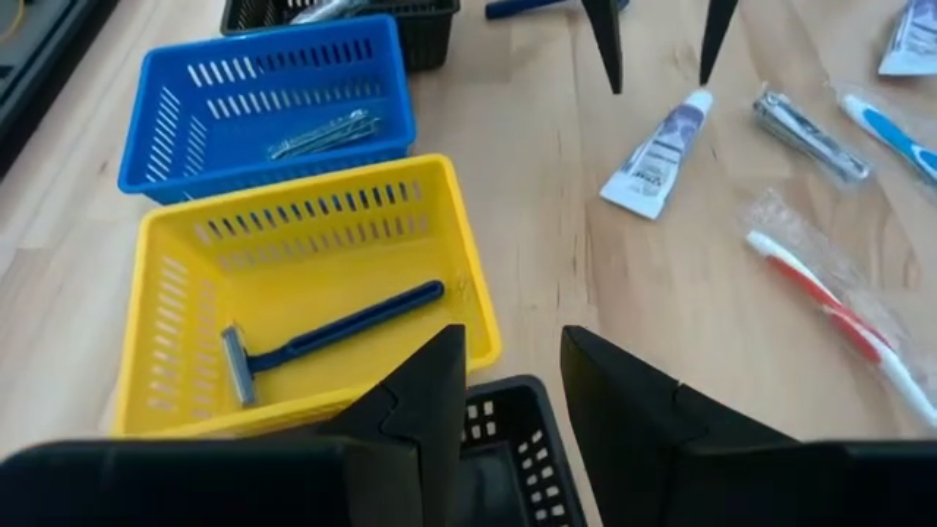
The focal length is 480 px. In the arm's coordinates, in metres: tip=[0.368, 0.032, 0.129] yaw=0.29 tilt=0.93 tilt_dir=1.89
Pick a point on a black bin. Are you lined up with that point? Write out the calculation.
Black bin: pixel (505, 431)
Where the gripper would land, going straight down: (508, 464)
Error right in the image: about -0.001 m
Error up in the image: about 0.012 m
Image right, in the arm's axes = (cos(yaw), sin(yaw)) = (cos(0.29), sin(0.29)) = (0.958, 0.286)
Image up, in the arm's axes = (-sin(yaw), cos(yaw)) = (-0.286, 0.958)
Move = error right * image right + error up * image up = -0.001 * (0.958, 0.286) + 0.012 * (-0.286, 0.958) = (-0.004, 0.011) m
New position = tip + move = (0.368, 0.032) + (-0.004, 0.011) = (0.364, 0.043) m
Length of the move = sqrt((-0.004)^2 + 0.011^2) = 0.012 m
Lined up (within 0.02 m)? 0.012 < 0.02, so yes
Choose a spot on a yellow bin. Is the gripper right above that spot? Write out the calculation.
Yellow bin: pixel (177, 294)
Where the gripper would land, going straight down: (508, 464)
Error right in the image: about -0.158 m
Error up in the image: about 0.070 m
Image right, in the arm's axes = (cos(yaw), sin(yaw)) = (cos(0.29), sin(0.29)) = (0.958, 0.286)
Image up, in the arm's axes = (-sin(yaw), cos(yaw)) = (-0.286, 0.958)
Move = error right * image right + error up * image up = -0.158 * (0.958, 0.286) + 0.070 * (-0.286, 0.958) = (-0.171, 0.022) m
New position = tip + move = (0.368, 0.032) + (-0.171, 0.022) = (0.197, 0.054) m
Length of the move = sqrt((-0.171)^2 + 0.022^2) = 0.172 m
Lined up (within 0.02 m)? 0.172 >= 0.02, so no
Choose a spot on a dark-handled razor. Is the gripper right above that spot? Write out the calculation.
Dark-handled razor: pixel (330, 330)
Where the gripper would land, going straight down: (508, 464)
Error right in the image: about -0.090 m
Error up in the image: about 0.063 m
Image right, in the arm's axes = (cos(yaw), sin(yaw)) = (cos(0.29), sin(0.29)) = (0.958, 0.286)
Image up, in the arm's axes = (-sin(yaw), cos(yaw)) = (-0.286, 0.958)
Move = error right * image right + error up * image up = -0.090 * (0.958, 0.286) + 0.063 * (-0.286, 0.958) = (-0.104, 0.035) m
New position = tip + move = (0.368, 0.032) + (-0.104, 0.035) = (0.264, 0.067) m
Length of the move = sqrt((-0.104)^2 + 0.035^2) = 0.110 m
Lined up (within 0.02 m)? 0.110 >= 0.02, so no
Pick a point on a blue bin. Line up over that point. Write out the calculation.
Blue bin: pixel (256, 88)
Where the gripper would land, going straight down: (508, 464)
Error right in the image: about -0.160 m
Error up in the image: about 0.231 m
Image right, in the arm's axes = (cos(yaw), sin(yaw)) = (cos(0.29), sin(0.29)) = (0.958, 0.286)
Image up, in the arm's axes = (-sin(yaw), cos(yaw)) = (-0.286, 0.958)
Move = error right * image right + error up * image up = -0.160 * (0.958, 0.286) + 0.231 * (-0.286, 0.958) = (-0.219, 0.176) m
New position = tip + move = (0.368, 0.032) + (-0.219, 0.176) = (0.149, 0.208) m
Length of the move = sqrt((-0.219)^2 + 0.176^2) = 0.281 m
Lined up before moving (within 0.02 m)? 0.281 >= 0.02, so no
